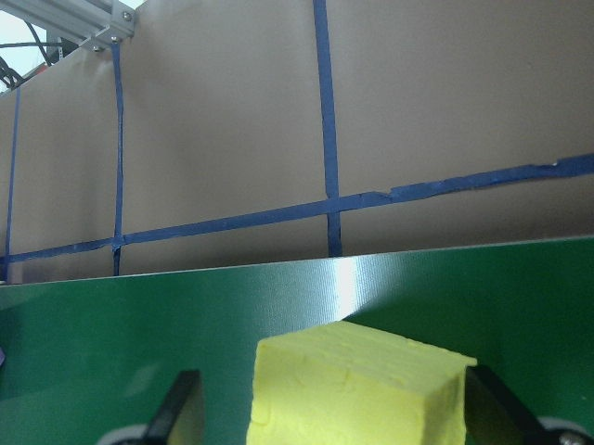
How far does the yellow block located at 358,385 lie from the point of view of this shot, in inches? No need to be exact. 5 in
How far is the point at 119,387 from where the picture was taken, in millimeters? 294 mm
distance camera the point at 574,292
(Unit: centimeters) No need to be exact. 15 cm
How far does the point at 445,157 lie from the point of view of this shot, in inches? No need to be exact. 10 in
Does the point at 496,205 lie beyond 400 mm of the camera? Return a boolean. false
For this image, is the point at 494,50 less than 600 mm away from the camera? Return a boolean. true
